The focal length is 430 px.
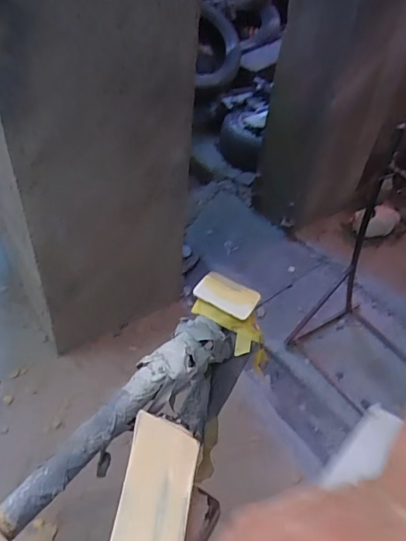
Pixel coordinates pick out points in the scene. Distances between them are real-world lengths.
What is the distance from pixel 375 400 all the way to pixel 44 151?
128.8 cm

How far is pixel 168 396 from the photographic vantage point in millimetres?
389

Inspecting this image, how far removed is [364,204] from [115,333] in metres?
1.41

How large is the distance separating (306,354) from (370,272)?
1.818ft

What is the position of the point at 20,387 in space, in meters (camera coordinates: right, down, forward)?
(-0.567, 0.366, 1.333)

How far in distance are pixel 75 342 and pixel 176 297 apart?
429mm

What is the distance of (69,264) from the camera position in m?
1.28

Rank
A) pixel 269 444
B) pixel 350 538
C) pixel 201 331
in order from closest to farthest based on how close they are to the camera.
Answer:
pixel 350 538
pixel 201 331
pixel 269 444

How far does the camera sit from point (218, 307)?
0.43 metres

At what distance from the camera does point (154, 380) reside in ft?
1.25

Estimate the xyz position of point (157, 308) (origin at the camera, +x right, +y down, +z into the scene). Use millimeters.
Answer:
(-171, 143, 1623)

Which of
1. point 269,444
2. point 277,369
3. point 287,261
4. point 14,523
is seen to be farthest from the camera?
point 287,261

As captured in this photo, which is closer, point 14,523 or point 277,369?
point 14,523

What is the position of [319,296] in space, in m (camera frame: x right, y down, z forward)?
(0.456, 0.100, 1.669)

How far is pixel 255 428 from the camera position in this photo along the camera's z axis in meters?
1.39

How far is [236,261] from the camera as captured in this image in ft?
6.21

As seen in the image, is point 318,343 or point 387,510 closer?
point 387,510

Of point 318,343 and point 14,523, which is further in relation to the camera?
point 318,343

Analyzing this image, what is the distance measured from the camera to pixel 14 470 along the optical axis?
1.22 metres

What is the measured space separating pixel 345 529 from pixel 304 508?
2.3 centimetres

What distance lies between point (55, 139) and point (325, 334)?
46.09 inches

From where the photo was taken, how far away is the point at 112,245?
135.9cm

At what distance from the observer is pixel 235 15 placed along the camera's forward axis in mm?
2397
